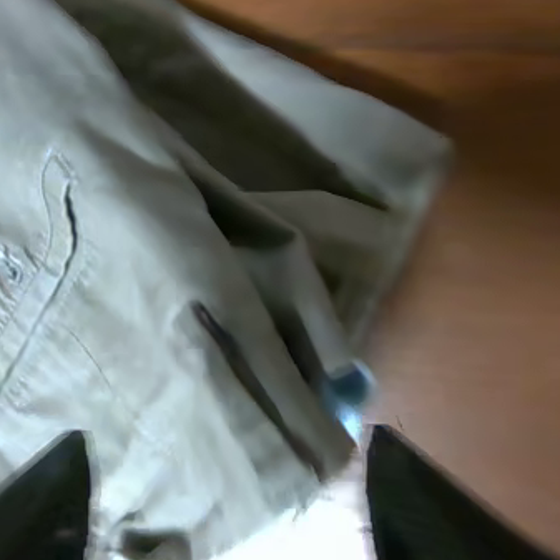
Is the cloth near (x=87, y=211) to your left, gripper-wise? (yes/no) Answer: yes
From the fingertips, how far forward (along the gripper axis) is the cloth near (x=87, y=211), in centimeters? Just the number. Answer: 10.3
